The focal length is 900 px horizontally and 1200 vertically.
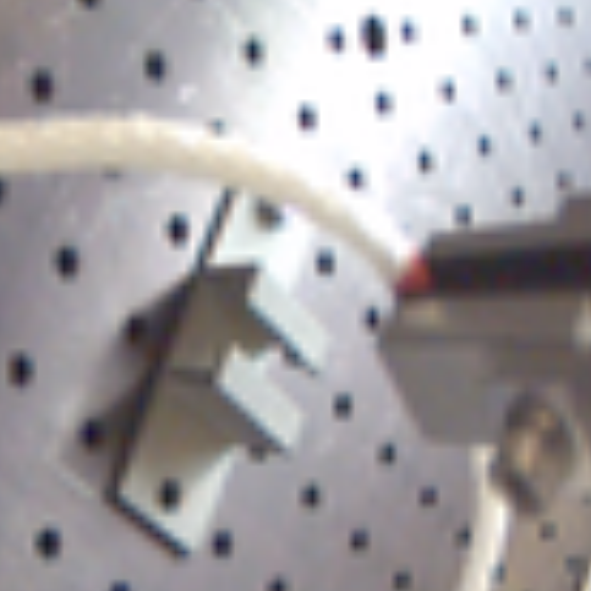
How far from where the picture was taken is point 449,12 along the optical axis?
1.077 feet

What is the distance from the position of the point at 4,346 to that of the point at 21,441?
0.019 m

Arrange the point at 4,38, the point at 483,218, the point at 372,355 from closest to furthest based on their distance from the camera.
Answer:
1. the point at 4,38
2. the point at 372,355
3. the point at 483,218

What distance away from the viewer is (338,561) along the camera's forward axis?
0.289 meters

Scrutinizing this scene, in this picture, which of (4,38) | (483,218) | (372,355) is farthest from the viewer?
(483,218)

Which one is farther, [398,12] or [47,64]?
[398,12]

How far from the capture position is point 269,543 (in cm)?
27.1

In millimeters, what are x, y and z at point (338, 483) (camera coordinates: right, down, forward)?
(14, 46, 288)

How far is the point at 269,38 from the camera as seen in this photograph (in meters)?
0.272

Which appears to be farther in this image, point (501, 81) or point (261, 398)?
point (501, 81)

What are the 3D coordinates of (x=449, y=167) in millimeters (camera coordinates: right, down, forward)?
(56, -35, 326)

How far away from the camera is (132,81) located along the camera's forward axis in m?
0.241

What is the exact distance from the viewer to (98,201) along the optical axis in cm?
23.4

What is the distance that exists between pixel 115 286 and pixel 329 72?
9.4cm

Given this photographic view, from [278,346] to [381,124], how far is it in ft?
0.273

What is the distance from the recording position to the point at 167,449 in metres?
0.243

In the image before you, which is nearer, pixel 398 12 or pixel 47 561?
pixel 47 561

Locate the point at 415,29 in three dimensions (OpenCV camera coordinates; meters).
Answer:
(0.043, -0.071, 0.316)

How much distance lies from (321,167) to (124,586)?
4.53 inches

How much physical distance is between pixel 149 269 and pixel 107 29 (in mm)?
51

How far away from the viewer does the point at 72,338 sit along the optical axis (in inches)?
9.02

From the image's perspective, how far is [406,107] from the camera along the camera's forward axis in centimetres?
31.1

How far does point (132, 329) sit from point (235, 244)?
35mm
